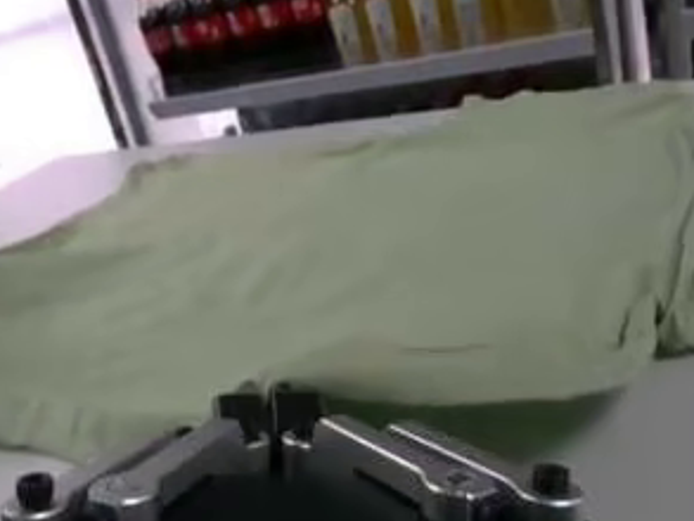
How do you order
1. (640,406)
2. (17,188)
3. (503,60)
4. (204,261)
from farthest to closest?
1. (503,60)
2. (17,188)
3. (204,261)
4. (640,406)

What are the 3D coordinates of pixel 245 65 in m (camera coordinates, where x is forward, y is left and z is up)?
(1.470, 0.199, 0.377)

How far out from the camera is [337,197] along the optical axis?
619 mm

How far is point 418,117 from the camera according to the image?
0.777 meters

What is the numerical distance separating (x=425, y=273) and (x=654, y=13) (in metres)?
0.781

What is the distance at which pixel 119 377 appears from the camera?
1.416ft

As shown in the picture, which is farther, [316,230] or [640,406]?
[316,230]

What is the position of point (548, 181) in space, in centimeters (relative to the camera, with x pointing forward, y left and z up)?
(53.8, -13.2, 5.4)

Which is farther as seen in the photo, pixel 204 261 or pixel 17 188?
pixel 17 188

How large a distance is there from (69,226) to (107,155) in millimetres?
295

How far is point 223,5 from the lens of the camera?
142.0 centimetres

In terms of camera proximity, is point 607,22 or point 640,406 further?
point 607,22

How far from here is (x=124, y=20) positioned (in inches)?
91.10

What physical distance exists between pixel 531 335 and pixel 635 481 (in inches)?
3.56

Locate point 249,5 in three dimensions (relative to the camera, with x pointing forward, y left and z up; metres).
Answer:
(1.398, 0.181, 0.468)

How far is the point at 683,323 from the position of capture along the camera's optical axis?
1.192 ft

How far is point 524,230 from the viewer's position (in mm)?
480

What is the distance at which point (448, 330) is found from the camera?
1.310 feet

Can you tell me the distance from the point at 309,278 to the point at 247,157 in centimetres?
32.3

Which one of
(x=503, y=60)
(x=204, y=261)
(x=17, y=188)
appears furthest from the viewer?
(x=503, y=60)

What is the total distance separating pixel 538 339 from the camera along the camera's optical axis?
369 mm

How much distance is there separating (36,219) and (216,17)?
2.526ft

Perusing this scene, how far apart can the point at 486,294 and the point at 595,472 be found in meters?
0.132
